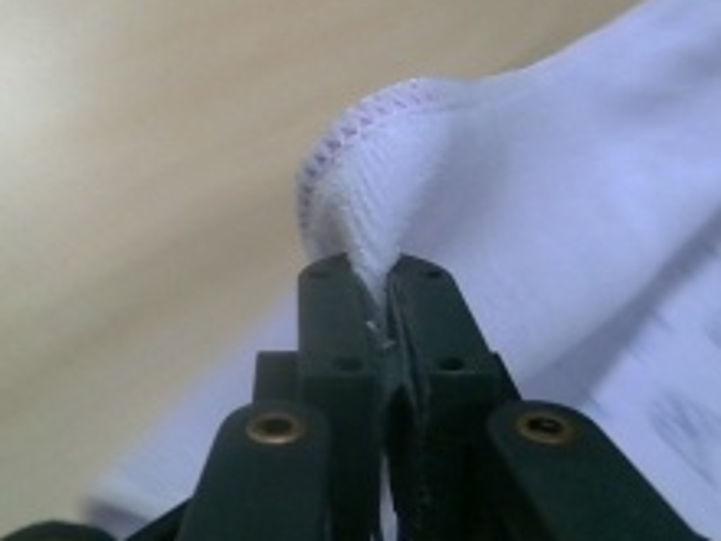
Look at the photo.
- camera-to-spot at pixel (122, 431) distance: 19.9 cm
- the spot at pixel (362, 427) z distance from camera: 7.7 cm
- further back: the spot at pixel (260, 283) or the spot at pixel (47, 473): the spot at pixel (260, 283)
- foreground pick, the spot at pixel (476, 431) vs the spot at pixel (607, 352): the spot at pixel (476, 431)
